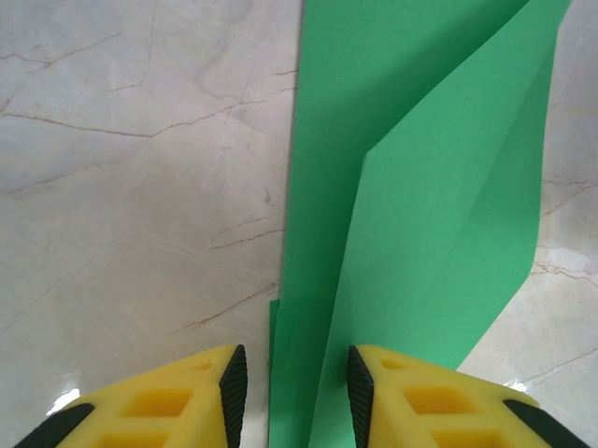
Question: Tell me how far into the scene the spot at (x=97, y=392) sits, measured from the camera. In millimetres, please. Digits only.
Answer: 66

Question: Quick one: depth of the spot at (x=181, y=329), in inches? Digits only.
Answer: 3.8

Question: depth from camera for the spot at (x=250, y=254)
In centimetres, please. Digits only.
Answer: 10.0

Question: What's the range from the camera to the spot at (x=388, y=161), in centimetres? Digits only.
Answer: 10.0

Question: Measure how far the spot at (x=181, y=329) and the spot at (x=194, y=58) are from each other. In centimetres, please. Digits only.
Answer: 6.9

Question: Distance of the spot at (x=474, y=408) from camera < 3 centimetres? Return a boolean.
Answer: false

